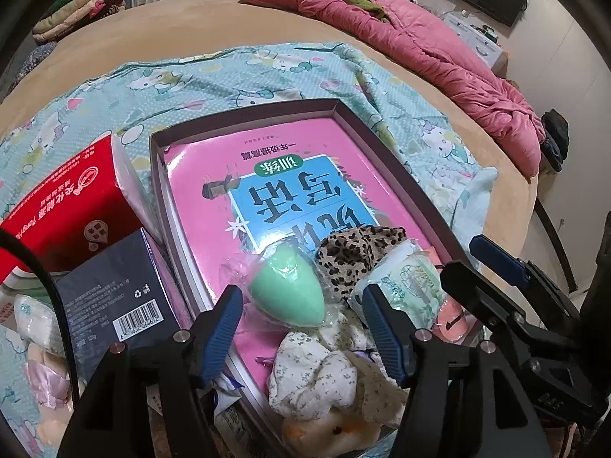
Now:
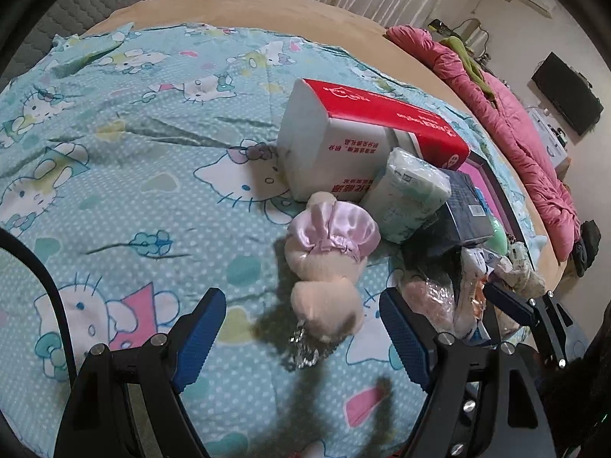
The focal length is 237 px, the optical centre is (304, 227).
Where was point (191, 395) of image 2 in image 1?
out of view
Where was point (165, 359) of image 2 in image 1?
on the gripper
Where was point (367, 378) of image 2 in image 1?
out of view
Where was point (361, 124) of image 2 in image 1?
out of view
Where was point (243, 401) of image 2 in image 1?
out of view
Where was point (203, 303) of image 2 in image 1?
on the gripper
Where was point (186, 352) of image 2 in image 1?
on the gripper
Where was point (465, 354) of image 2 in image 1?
on the gripper
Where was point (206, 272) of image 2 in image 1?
out of view
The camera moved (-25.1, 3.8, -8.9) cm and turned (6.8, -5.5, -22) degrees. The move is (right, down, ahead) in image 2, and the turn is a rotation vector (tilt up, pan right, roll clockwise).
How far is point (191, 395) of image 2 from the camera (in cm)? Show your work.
In image 1: out of view, so can't triangulate
Estimated depth: about 9.8 cm
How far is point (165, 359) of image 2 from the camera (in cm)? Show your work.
In image 1: it moves with the camera, so can't triangulate
Estimated depth: about 6.3 cm
